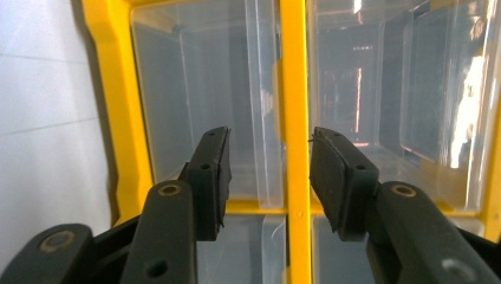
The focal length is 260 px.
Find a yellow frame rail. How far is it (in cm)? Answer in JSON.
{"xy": [293, 89], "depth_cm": 12.7}
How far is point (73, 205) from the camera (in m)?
0.13
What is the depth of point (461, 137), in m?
0.12
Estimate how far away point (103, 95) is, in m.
0.15
